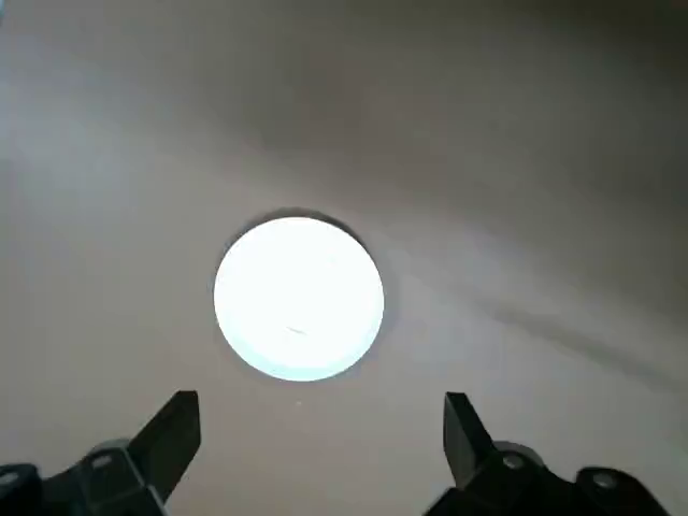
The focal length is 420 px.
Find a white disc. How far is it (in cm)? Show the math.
Pixel: (299, 296)
Opposite edges: (214, 299), (383, 299)
Size in the image = 383 − 214 = 169 px
Actual size ≈ 18.6 cm
Distance = focal length × actual size / size in the image = 420 × 18.6 / 169 = 46.2 cm
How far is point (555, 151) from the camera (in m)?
0.428
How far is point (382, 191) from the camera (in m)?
0.443
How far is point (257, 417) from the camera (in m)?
0.502
